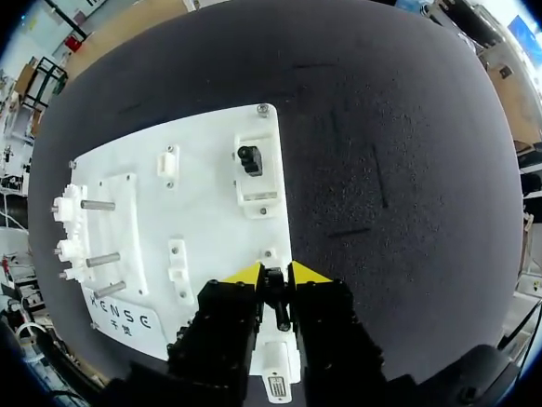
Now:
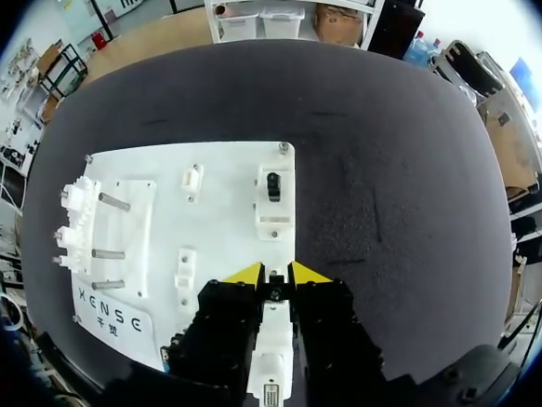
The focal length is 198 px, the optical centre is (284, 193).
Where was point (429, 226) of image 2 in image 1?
[438, 186]
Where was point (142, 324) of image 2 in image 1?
[150, 320]
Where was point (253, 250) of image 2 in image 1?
[243, 231]
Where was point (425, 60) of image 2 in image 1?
[417, 9]
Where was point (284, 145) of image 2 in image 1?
[262, 108]
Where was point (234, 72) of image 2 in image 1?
[203, 38]
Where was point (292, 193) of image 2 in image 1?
[278, 162]
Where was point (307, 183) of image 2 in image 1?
[296, 147]
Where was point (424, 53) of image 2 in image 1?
[416, 3]
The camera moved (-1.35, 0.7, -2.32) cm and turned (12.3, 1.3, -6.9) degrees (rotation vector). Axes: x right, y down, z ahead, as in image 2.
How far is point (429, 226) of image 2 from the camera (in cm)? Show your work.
Match in image 1: (438, 186)
Lens distortion: too large to triangulate
Estimated depth ≈ 17.7 cm
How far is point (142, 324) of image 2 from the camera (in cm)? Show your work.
Match in image 1: (150, 320)
Lens distortion: too large to triangulate
Estimated depth ≈ 12.4 cm
